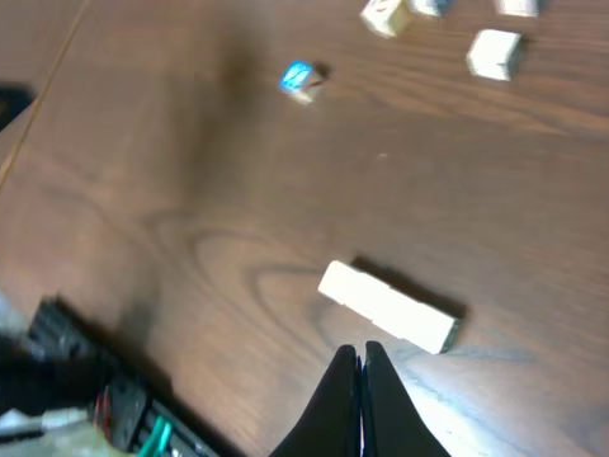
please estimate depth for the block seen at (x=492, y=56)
The camera is 35.3 centimetres from the block seen at (x=492, y=56).
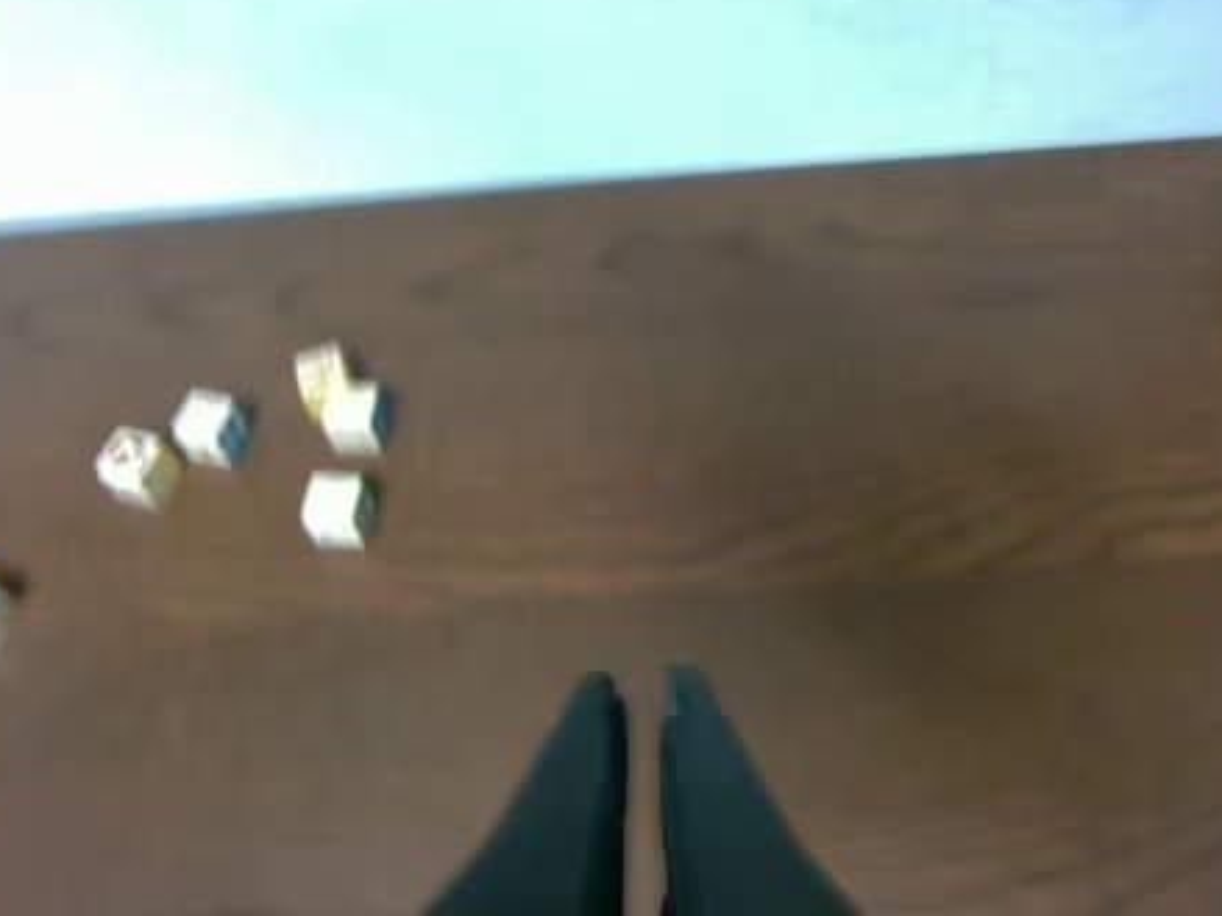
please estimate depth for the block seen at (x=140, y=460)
The camera is 54.3 centimetres from the block seen at (x=140, y=460).
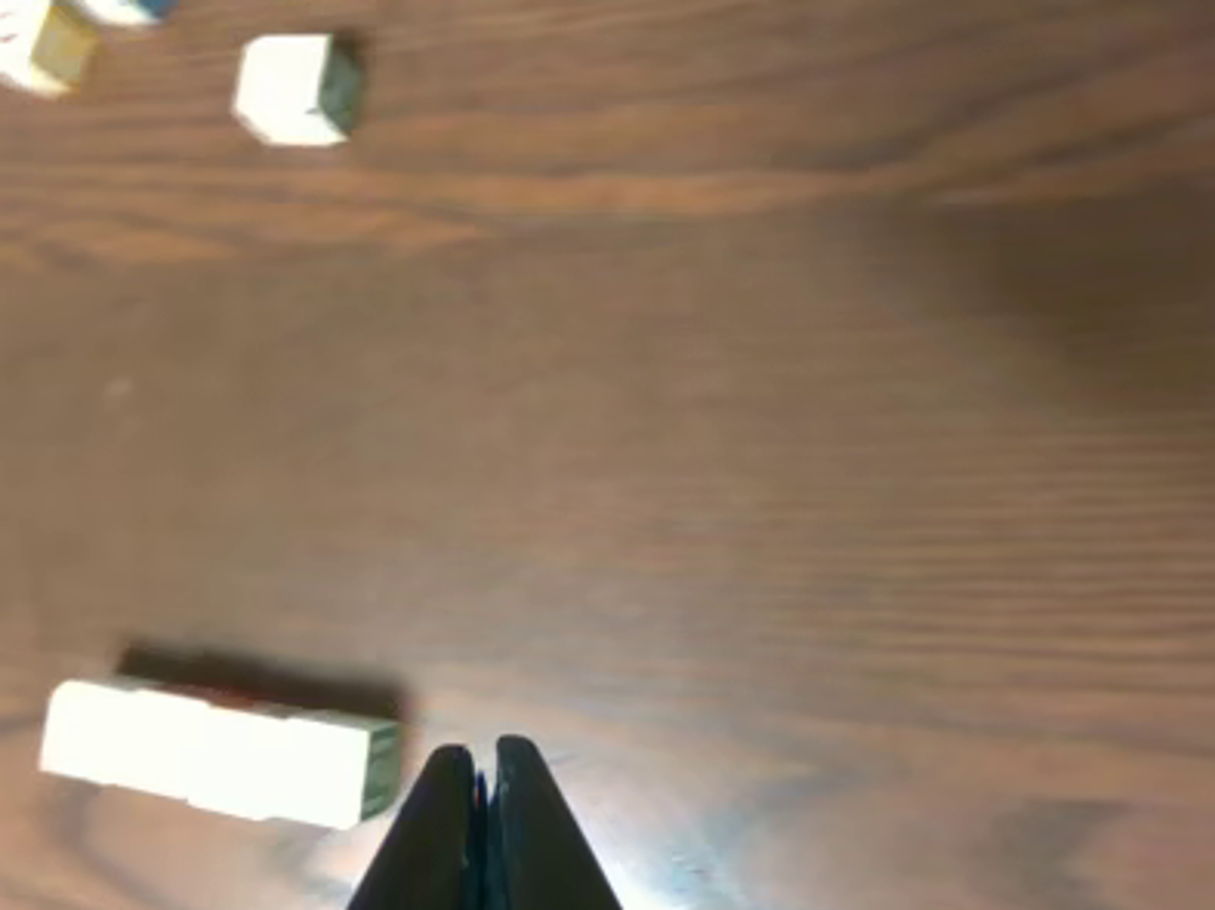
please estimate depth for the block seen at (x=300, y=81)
The camera is 36.3 centimetres from the block seen at (x=300, y=81).
